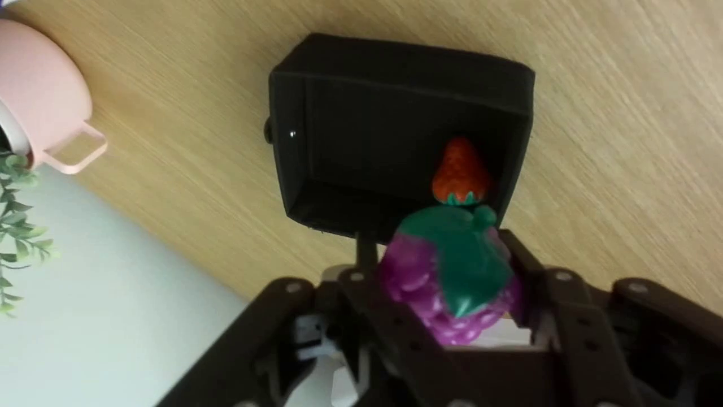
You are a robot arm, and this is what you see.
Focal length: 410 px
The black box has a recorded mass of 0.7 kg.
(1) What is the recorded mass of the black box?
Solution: The recorded mass of the black box is 0.7 kg.
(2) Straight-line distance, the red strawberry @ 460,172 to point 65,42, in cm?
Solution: 38.7 centimeters
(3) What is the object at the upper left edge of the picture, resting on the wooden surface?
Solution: A pink cup with a handle.
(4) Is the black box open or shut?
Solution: The black box is open.
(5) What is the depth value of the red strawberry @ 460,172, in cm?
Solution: 31.8 centimeters
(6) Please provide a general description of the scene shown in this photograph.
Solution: A black robotic gripper holds a purple toy fruit with a green top above a light wooden surface. Beneath it is a black box with a red toy strawberry inside. A pink cup and some green foliage are visible at the left.
